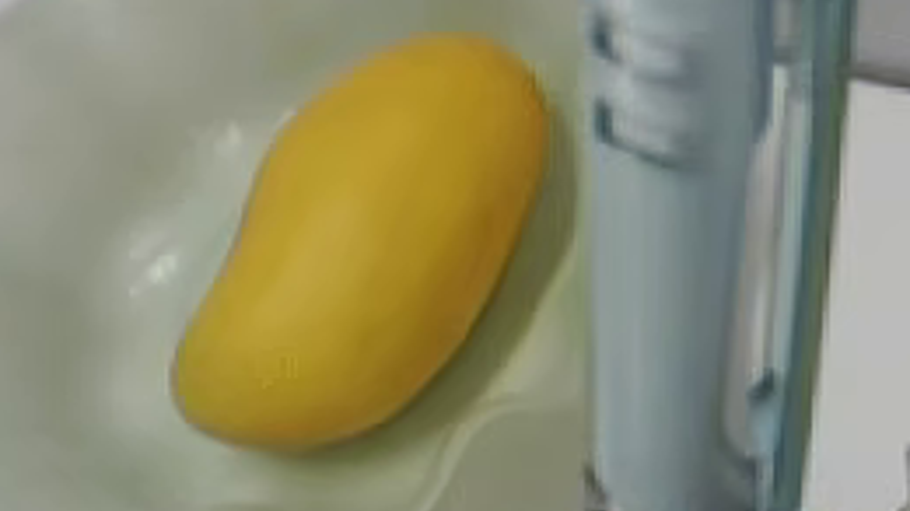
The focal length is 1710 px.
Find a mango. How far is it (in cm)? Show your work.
Location: (390, 201)
Opposite edges: (278, 449), (464, 37)
Apparent size = sqrt((464 - 278)**2 + (449 - 37)**2) = 452 px
Physical size ~ 11.2 cm
Distance = focal length * physical size / apparent size = 1710 * 11.2 / 452 = 42.4 cm
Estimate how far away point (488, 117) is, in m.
0.42
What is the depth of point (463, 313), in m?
0.42
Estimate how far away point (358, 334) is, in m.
0.40
